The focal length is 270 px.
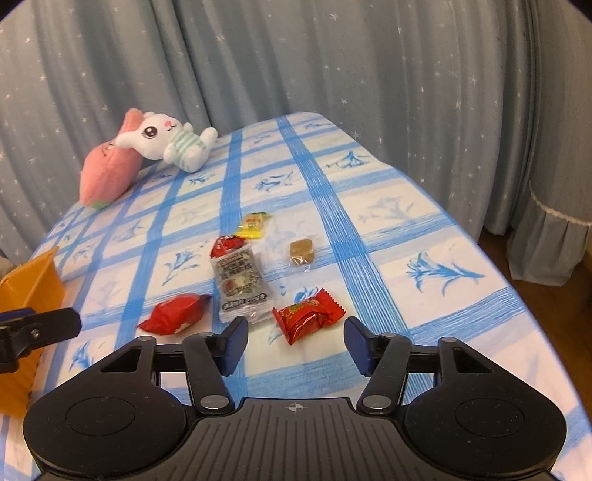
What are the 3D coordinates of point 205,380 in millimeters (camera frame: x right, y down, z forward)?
(-24, 33, 65)

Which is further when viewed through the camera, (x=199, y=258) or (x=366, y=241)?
(x=199, y=258)

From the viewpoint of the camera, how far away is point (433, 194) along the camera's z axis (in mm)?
1022

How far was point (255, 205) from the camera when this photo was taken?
345 millimetres

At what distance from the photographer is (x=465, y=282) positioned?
0.626ft

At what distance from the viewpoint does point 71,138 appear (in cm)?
58.6

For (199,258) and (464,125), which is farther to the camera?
(464,125)

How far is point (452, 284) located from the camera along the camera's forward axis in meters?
0.193

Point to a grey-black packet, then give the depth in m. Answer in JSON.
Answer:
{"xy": [241, 283], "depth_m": 0.223}

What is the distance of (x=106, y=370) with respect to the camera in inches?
2.48

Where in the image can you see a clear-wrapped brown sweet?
(302,252)

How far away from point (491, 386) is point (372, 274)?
0.567ft

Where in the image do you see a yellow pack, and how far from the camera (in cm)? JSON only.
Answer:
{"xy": [254, 224], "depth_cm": 30.6}

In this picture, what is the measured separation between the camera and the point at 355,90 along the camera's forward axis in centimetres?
68.5

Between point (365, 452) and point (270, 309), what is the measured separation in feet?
0.560

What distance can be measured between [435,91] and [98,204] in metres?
1.041

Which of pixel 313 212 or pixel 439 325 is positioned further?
pixel 313 212

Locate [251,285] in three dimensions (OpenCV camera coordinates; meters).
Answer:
(-0.035, 0.023, 0.220)

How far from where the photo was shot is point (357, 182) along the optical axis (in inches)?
13.02

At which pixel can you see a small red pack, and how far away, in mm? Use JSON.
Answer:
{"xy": [226, 245], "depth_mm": 279}

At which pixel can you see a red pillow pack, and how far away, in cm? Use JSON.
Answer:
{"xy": [173, 313], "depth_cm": 20.6}

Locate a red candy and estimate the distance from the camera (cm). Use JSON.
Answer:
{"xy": [309, 315], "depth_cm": 19.0}

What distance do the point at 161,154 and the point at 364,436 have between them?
21.17 inches
